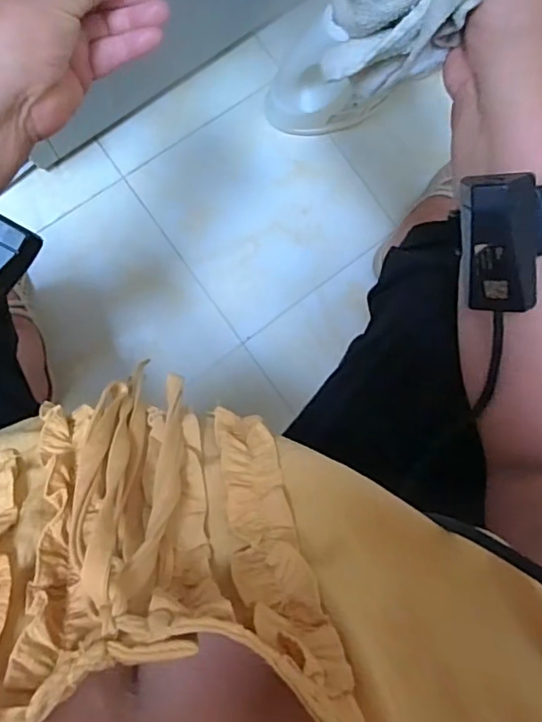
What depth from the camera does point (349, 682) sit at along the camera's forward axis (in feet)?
0.60

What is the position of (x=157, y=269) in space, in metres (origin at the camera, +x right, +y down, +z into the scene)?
(-0.172, -0.141, 0.803)

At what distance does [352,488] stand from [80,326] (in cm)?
62.0

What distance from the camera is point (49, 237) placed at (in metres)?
0.75

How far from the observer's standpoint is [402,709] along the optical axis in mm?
186

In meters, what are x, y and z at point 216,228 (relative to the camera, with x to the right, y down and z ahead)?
(-0.085, -0.205, 0.810)

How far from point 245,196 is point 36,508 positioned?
0.67m

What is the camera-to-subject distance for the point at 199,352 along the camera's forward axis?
81.8 cm

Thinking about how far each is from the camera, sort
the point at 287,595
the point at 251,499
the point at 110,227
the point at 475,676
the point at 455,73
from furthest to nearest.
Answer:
the point at 110,227 → the point at 455,73 → the point at 251,499 → the point at 287,595 → the point at 475,676

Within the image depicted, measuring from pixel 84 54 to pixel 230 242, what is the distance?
0.51m

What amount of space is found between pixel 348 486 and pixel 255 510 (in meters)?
0.04

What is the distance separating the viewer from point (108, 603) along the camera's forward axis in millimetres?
184

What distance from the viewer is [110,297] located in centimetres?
79.5

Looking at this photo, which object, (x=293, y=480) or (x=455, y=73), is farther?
(x=455, y=73)

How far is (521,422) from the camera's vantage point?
13.03 inches

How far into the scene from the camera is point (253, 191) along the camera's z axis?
0.82 m

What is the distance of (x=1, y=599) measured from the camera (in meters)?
0.19

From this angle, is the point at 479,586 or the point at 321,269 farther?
the point at 321,269

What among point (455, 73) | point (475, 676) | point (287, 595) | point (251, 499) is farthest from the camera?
point (455, 73)

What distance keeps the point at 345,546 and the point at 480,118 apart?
0.23m

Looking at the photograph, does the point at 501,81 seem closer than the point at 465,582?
No

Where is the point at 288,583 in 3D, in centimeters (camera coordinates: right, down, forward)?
(0.5, 8.0, 22.2)
